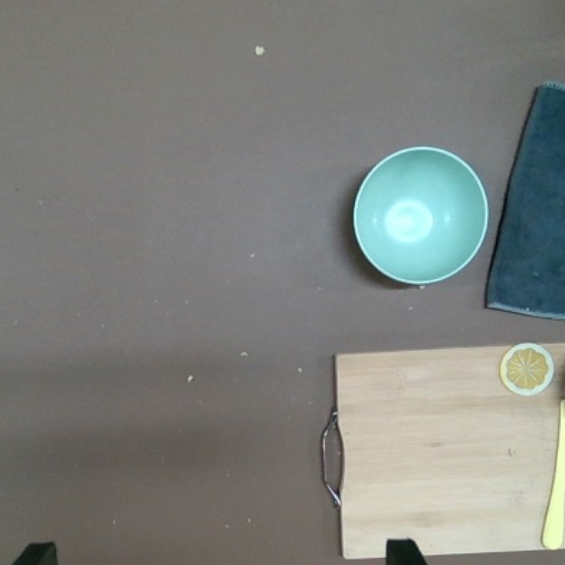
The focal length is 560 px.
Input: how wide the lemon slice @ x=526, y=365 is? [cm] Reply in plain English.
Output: The lemon slice @ x=526, y=365 is roughly 5.8 centimetres across.
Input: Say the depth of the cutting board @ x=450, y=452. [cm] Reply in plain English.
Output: The camera is separated from the cutting board @ x=450, y=452 by 61.5 centimetres.
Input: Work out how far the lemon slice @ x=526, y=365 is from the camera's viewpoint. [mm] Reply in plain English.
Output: From the lens, the lemon slice @ x=526, y=365 is about 601 millimetres away.
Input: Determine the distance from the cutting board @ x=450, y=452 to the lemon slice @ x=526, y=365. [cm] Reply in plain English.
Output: A string stretched from the cutting board @ x=450, y=452 to the lemon slice @ x=526, y=365 would measure 12.5 centimetres.
